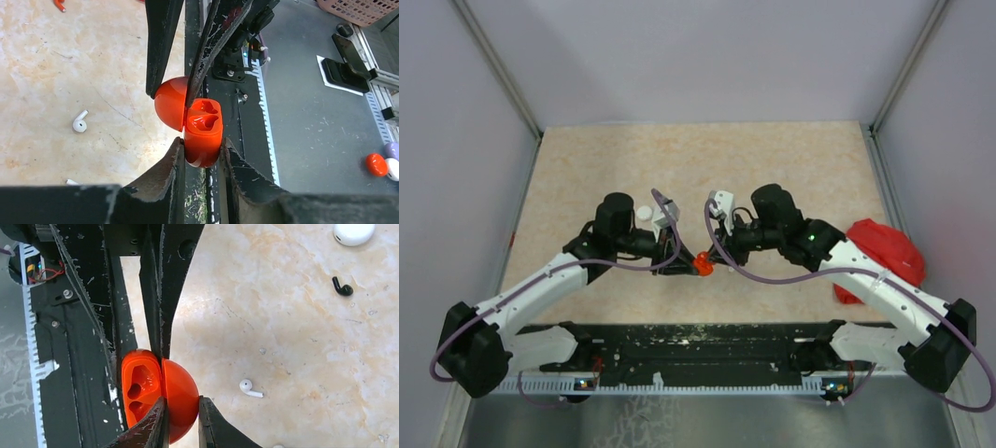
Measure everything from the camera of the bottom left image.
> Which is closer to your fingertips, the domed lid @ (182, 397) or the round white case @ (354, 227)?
In the comparison of the domed lid @ (182, 397) and the round white case @ (354, 227), the gripper's nearest is the domed lid.
